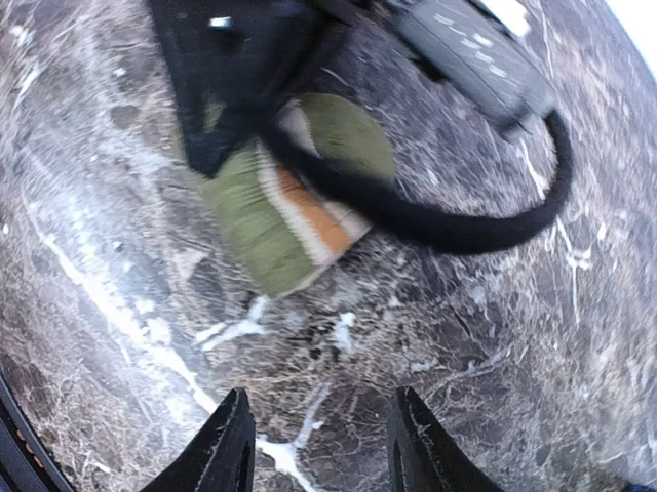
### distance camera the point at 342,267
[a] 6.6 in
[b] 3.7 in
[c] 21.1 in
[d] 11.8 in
a

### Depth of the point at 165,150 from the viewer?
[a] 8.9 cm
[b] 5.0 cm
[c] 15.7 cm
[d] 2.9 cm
c

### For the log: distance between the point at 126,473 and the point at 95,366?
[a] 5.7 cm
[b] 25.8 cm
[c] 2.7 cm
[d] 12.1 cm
a

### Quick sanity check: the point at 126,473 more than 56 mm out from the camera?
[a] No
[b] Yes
b

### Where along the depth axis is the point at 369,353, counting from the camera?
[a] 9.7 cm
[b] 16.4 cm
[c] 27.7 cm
b

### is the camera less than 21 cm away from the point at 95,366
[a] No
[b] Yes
b

